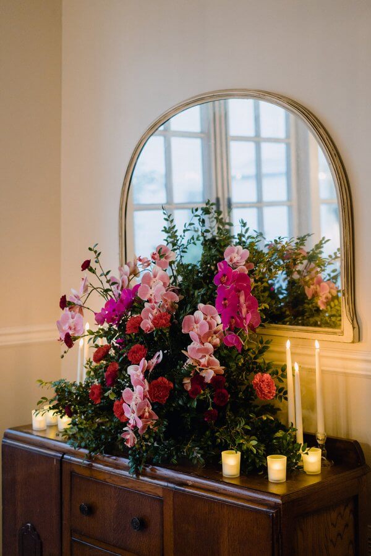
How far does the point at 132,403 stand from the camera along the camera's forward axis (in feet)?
5.49

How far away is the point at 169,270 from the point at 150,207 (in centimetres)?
30

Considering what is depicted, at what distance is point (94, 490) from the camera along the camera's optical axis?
1.92 m

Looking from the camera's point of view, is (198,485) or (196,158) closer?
(198,485)

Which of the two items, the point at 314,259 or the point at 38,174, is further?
the point at 38,174

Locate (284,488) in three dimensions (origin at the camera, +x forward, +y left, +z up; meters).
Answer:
(1.54, -0.24, -0.52)

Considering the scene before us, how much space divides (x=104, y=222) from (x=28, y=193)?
15.0 inches

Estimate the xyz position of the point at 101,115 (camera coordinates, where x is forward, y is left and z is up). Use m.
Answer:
(2.62, 0.35, 0.68)

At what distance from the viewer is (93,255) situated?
105 inches

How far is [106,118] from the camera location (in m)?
2.59

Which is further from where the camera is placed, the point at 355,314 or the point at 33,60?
the point at 33,60

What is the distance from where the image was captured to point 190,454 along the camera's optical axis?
1.69 metres

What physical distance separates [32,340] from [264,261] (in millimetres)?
1230

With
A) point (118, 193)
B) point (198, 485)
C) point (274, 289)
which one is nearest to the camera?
point (198, 485)

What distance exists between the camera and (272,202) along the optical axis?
1993 millimetres

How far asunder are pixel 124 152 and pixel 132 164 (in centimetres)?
11

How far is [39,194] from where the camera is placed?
2.74m

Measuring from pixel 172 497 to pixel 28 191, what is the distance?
1.54 metres

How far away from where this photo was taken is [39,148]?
2.74m

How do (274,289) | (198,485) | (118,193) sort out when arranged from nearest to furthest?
1. (198,485)
2. (274,289)
3. (118,193)

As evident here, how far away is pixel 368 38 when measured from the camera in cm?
176

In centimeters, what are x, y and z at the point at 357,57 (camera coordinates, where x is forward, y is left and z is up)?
(178, -49, 63)

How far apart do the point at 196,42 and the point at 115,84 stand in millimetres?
452
